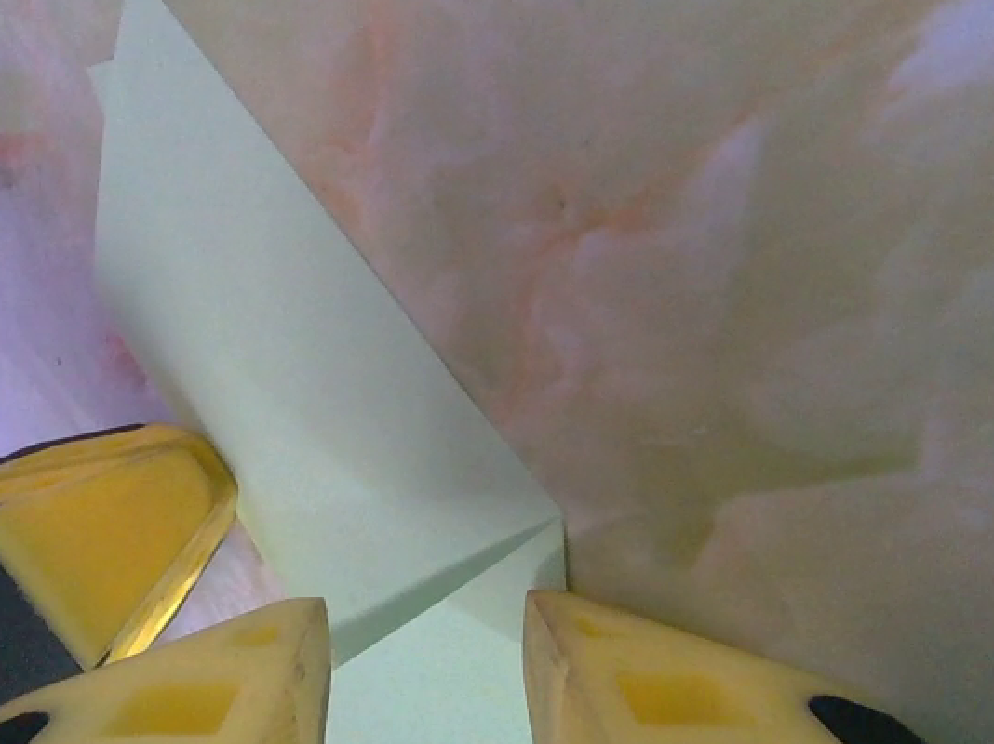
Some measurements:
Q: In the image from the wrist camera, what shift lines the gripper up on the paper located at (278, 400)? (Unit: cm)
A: 3 centimeters to the left, then 1 centimeter up
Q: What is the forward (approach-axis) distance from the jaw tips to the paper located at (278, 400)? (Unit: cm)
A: 5 centimeters
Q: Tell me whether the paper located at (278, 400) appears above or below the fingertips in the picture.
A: above
